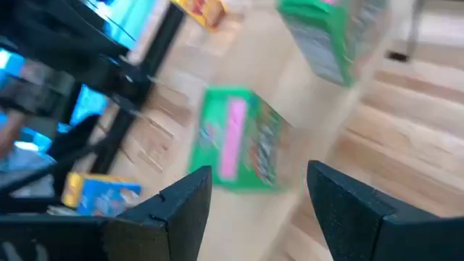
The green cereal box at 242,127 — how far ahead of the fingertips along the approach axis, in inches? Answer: Around 2.2in to go.
